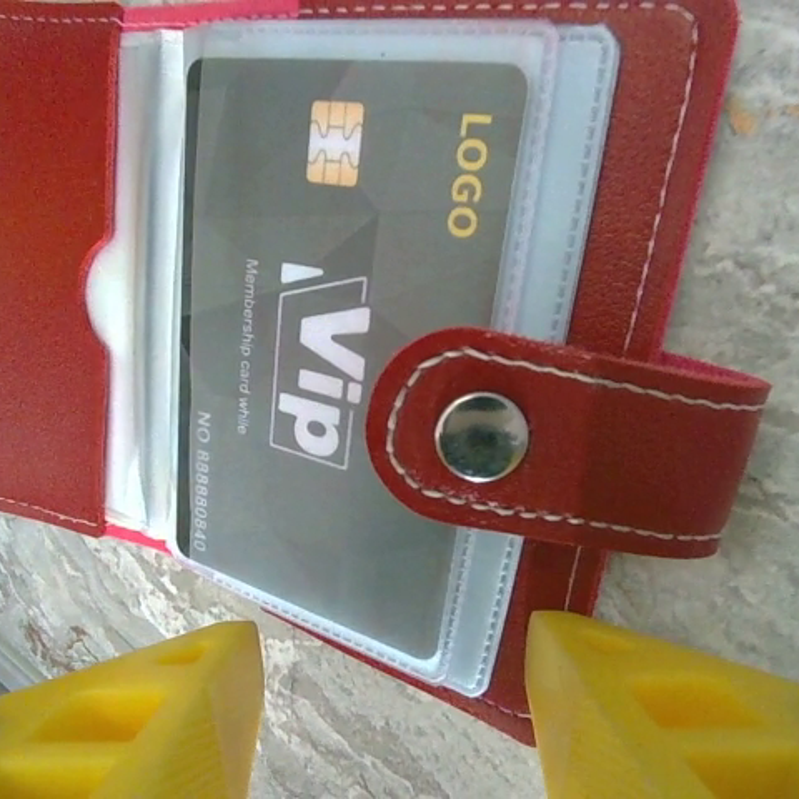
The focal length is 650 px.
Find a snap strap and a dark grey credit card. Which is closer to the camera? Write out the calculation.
Snap strap: at (568, 441), depth ~ 7.4 cm
Dark grey credit card: at (335, 333), depth ~ 9.9 cm
Depths: 7.4 < 9.9
Closer: snap strap
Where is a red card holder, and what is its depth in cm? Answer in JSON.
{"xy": [2, 300], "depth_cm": 12.7}
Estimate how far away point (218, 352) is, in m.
0.110
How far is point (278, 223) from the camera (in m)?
0.100
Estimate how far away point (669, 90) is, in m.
0.073
